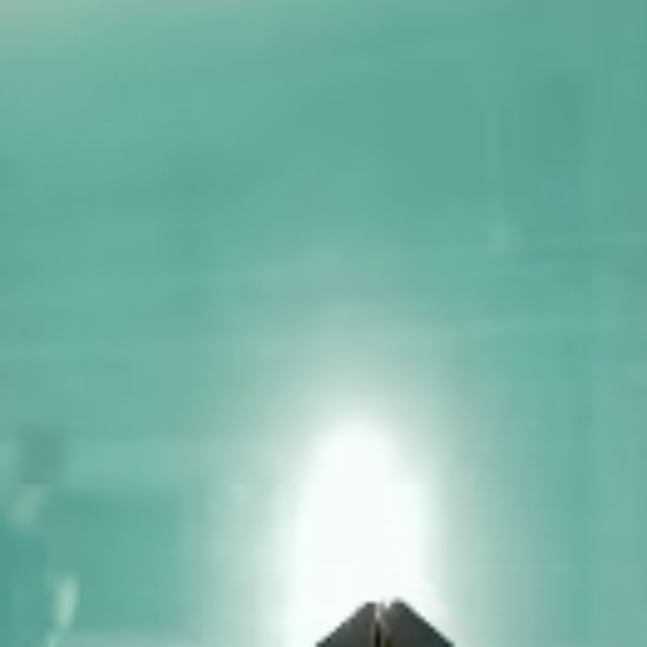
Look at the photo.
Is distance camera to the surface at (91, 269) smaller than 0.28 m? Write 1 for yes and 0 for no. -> 0
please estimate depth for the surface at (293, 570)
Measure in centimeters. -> 46.1 cm
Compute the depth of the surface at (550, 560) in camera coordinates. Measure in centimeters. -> 42.7 cm
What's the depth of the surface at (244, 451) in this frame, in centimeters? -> 47.7 cm
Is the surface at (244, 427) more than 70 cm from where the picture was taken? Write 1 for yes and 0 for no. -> 0
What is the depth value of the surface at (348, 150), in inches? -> 19.1 in
